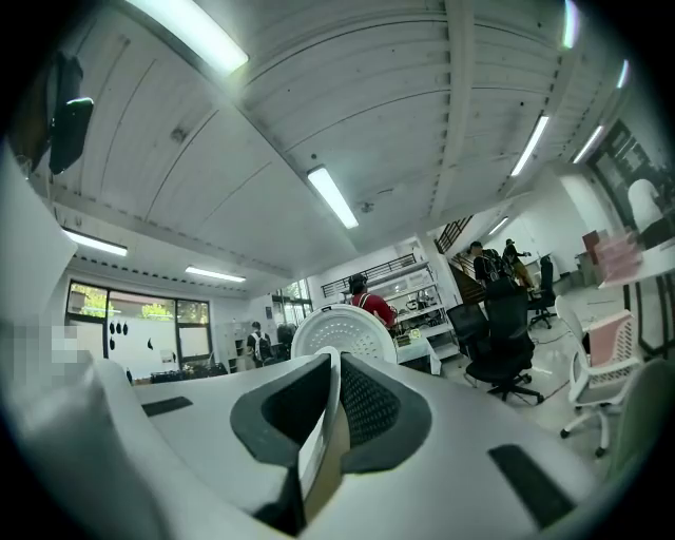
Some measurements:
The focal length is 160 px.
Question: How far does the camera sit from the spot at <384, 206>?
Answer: around 103.0 inches

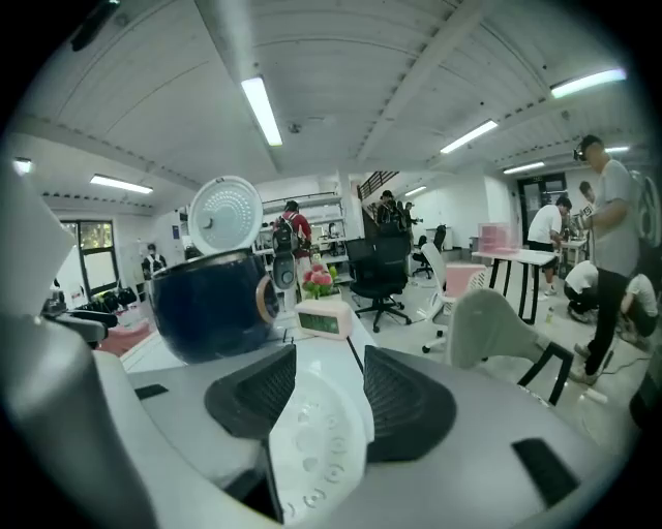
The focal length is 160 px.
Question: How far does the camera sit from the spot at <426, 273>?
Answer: around 128.1 inches

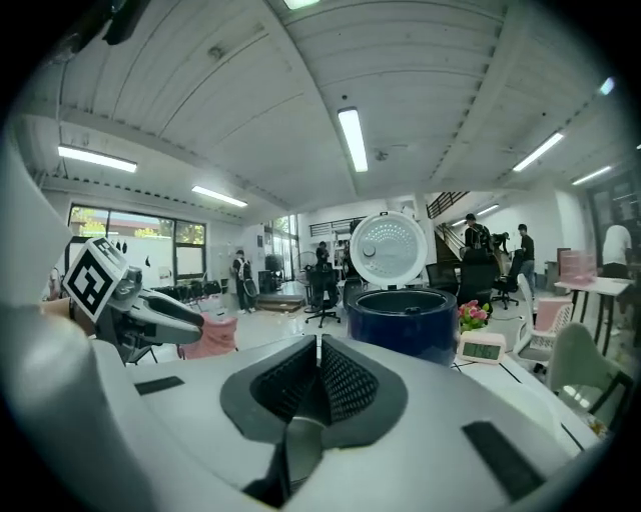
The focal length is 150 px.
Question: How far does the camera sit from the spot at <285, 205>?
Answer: around 158.9 inches

